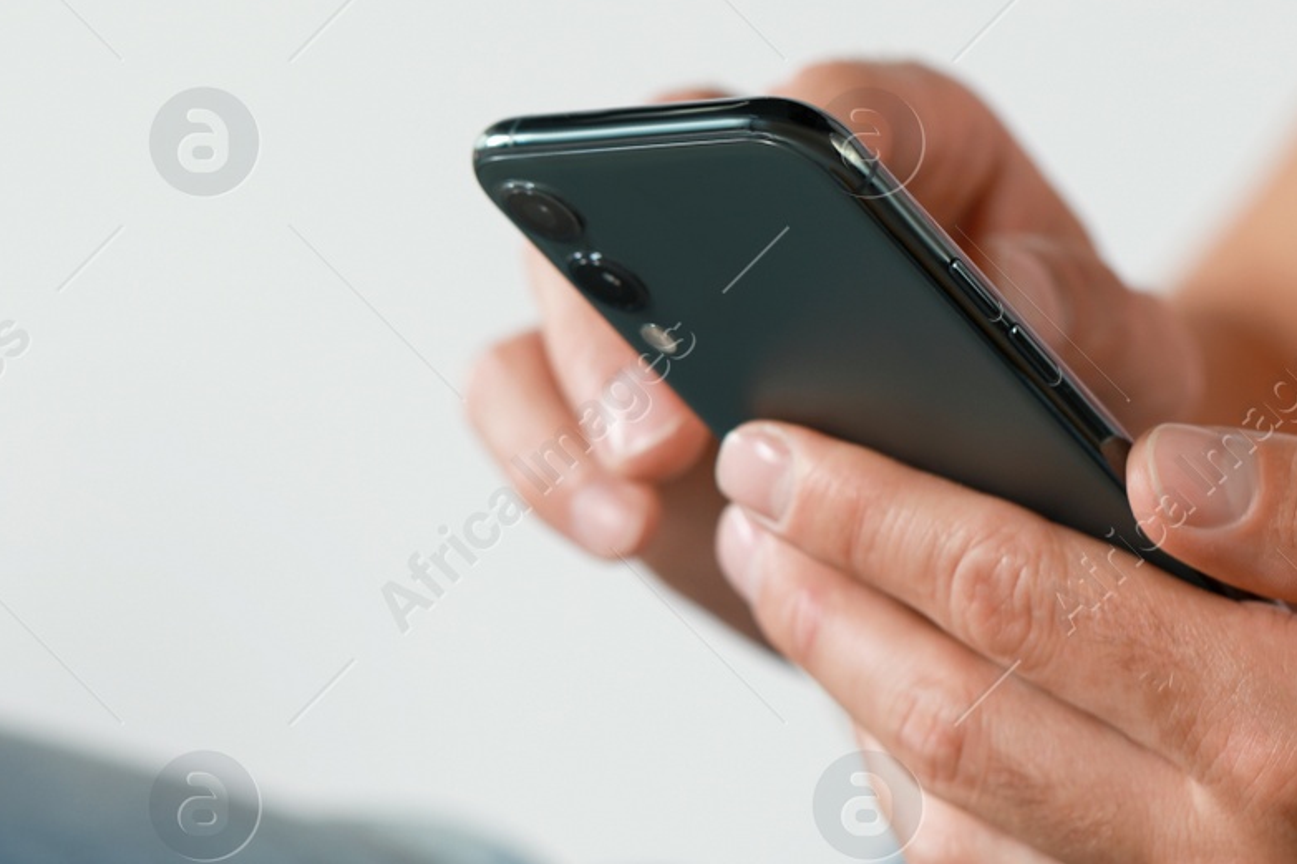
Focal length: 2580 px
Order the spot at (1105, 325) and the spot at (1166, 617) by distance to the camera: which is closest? spot at (1166, 617)
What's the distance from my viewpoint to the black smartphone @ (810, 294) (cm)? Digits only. 38.2
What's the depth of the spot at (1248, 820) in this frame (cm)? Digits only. 35.7
